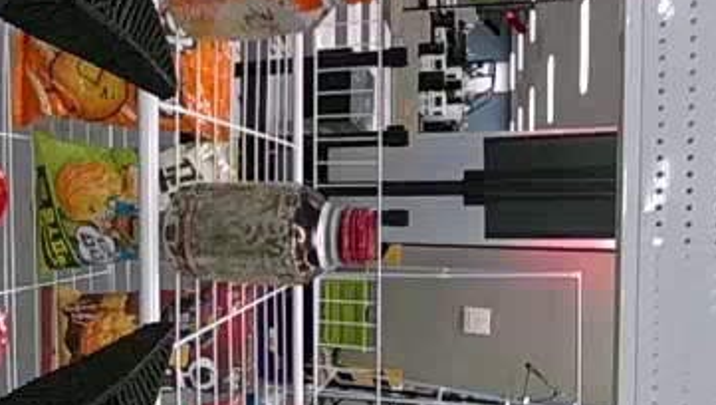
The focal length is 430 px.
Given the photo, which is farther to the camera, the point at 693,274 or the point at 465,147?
the point at 465,147

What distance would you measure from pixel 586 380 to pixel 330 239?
2.131m

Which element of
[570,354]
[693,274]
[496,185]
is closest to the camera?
[693,274]

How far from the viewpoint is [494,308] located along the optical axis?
6.619 feet

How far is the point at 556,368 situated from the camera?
1.926 m

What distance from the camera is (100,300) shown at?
1.581 feet

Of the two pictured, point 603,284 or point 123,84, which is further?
point 603,284

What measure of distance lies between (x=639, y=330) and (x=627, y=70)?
25.6cm

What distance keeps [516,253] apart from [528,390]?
62.0 cm

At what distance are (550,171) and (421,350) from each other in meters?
1.175

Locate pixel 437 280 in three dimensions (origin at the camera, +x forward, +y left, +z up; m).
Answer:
(2.096, -0.385, -0.382)

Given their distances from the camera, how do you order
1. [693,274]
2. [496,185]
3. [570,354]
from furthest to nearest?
[570,354], [496,185], [693,274]

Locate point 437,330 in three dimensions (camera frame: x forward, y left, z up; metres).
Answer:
(2.081, -0.384, -0.621)

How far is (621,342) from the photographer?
430 millimetres

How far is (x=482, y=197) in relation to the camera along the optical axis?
1326 mm

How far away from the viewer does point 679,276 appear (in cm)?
41.8

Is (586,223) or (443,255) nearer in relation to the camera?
(586,223)

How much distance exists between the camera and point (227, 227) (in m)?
0.252

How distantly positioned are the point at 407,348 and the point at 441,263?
17.94 inches

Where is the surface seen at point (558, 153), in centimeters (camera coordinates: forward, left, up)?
(136.0, -62.9, 15.2)

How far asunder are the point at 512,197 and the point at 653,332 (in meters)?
0.923

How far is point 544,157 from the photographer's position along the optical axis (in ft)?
4.490

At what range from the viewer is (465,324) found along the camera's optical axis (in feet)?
6.715
